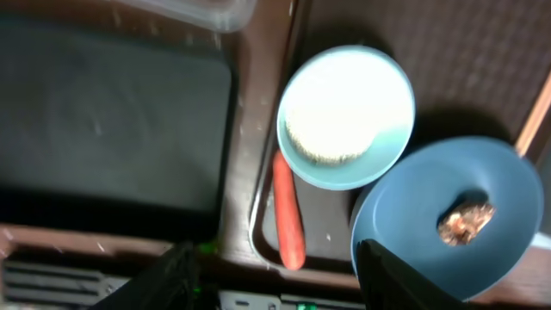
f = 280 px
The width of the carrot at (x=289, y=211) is 0.025 meters.
